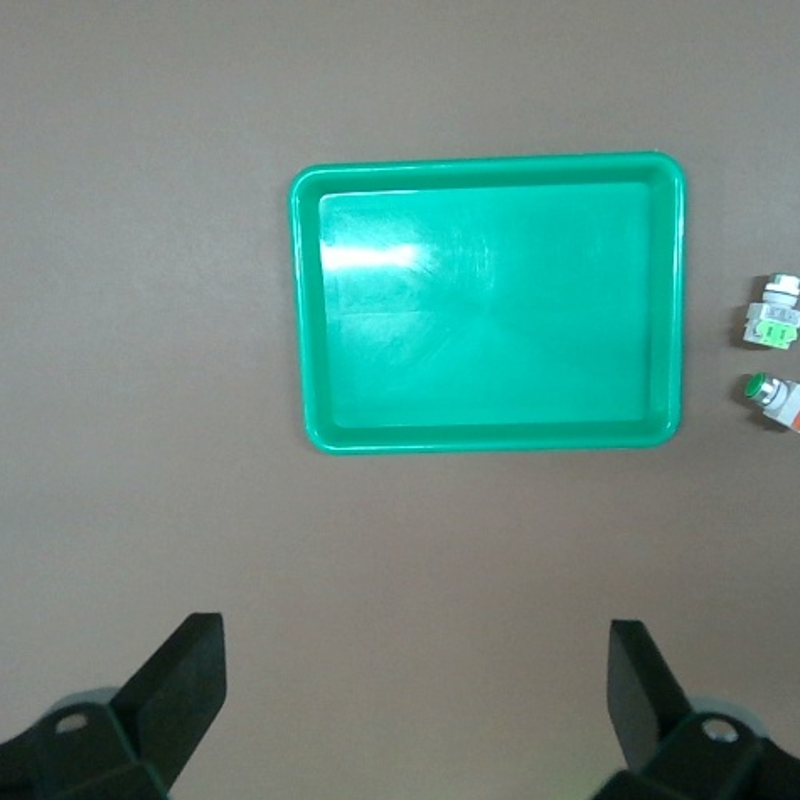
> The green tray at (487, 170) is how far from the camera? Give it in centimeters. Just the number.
55.0
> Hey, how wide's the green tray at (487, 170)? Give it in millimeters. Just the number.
339
